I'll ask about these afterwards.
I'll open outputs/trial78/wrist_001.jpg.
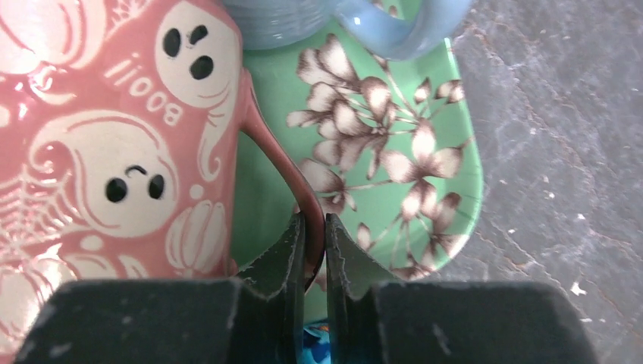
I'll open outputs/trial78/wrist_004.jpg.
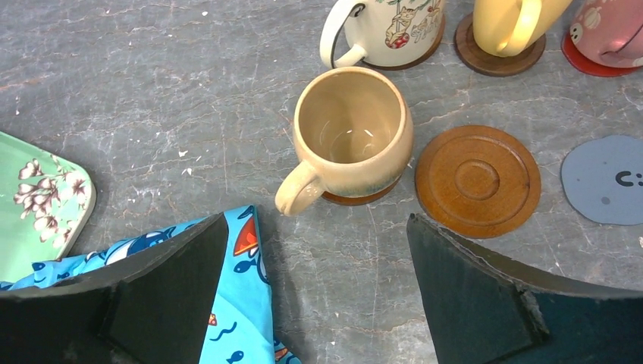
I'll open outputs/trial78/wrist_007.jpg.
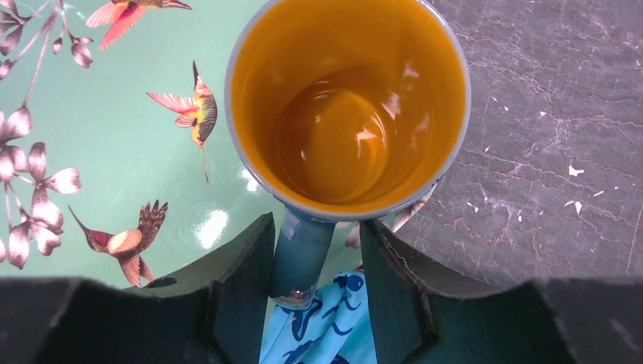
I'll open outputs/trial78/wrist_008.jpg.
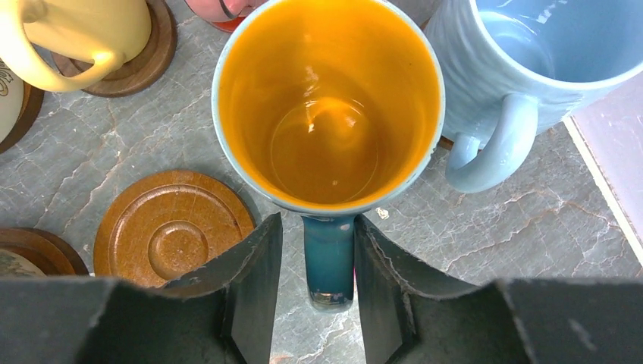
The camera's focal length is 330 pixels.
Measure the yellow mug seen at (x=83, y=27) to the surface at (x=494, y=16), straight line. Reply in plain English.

approx 9.8 inches

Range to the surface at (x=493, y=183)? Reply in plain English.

I'd estimate 6.2 inches.

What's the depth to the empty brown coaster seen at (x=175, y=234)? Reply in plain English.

Depth: 8.7 inches.

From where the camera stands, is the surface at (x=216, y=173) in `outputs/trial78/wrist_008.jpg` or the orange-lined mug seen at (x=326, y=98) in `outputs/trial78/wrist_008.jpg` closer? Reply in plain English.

Looks like the orange-lined mug seen at (x=326, y=98) in `outputs/trial78/wrist_008.jpg`.

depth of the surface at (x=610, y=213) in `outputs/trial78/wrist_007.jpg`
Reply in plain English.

About 9.0 inches.

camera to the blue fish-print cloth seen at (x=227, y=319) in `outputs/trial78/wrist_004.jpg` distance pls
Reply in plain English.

Maybe 10.4 inches.

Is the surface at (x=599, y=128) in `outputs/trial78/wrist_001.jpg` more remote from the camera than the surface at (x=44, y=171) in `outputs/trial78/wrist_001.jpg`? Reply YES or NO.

YES.

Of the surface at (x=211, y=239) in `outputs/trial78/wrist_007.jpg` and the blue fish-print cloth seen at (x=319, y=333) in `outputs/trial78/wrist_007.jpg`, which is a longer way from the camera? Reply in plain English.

My answer is the surface at (x=211, y=239) in `outputs/trial78/wrist_007.jpg`.

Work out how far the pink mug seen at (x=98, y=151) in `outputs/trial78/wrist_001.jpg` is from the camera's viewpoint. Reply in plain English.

The pink mug seen at (x=98, y=151) in `outputs/trial78/wrist_001.jpg` sits about 3.1 inches away.

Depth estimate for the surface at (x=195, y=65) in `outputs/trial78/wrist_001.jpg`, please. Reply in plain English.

Roughly 3.6 inches.

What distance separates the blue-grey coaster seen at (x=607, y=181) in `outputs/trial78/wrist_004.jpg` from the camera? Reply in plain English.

11.4 inches from the camera.

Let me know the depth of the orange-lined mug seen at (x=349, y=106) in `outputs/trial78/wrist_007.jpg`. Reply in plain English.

I'd say 5.7 inches.

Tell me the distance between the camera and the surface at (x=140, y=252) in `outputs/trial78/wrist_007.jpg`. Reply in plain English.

The depth is 8.7 inches.

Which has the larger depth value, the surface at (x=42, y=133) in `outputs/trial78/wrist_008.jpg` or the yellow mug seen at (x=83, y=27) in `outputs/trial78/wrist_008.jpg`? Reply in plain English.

the surface at (x=42, y=133) in `outputs/trial78/wrist_008.jpg`

